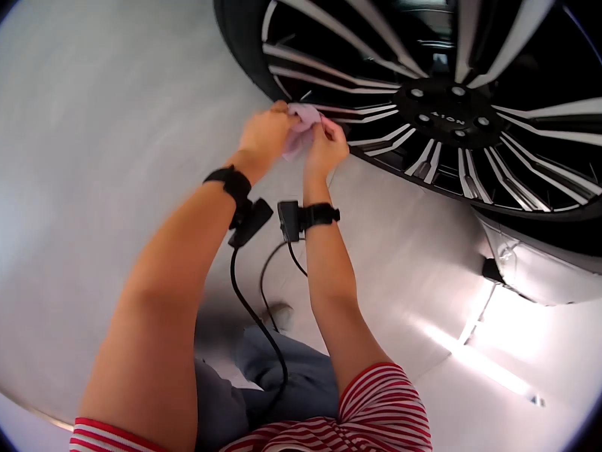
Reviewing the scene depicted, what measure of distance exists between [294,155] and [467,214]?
1.307 meters

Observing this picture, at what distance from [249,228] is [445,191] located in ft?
1.572

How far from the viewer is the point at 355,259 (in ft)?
2.380

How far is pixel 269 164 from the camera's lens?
312mm

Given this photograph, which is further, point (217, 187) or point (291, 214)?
point (291, 214)

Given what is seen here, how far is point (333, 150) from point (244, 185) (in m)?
0.186

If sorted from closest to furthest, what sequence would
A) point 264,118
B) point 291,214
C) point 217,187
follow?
1. point 217,187
2. point 264,118
3. point 291,214

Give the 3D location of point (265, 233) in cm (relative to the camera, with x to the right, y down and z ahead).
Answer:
(-8.1, 1.8, 53.0)

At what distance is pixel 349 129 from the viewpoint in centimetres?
45.1

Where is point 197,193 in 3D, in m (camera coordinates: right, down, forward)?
(-0.108, -0.034, 0.222)

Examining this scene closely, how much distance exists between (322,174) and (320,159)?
0.027 meters

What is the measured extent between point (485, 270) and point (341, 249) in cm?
340.7

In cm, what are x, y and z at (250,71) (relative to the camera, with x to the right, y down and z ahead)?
(-7.7, -24.5, 30.1)

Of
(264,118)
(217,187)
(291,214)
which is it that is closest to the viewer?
(217,187)

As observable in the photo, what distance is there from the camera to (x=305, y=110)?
0.357 metres

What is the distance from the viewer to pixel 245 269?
52.4 cm

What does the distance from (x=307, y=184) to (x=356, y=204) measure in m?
0.286

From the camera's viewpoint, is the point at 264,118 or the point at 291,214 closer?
the point at 264,118

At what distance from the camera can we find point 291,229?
37.7 centimetres

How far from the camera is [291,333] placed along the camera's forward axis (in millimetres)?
582

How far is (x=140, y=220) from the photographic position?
34.7 cm

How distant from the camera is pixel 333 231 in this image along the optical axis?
36.8cm
